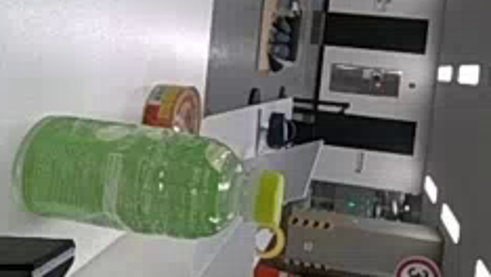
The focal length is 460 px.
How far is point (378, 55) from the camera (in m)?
11.153
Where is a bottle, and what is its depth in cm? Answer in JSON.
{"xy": [139, 179], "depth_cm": 24.6}
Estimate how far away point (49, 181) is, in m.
0.255
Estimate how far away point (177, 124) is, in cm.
42.6
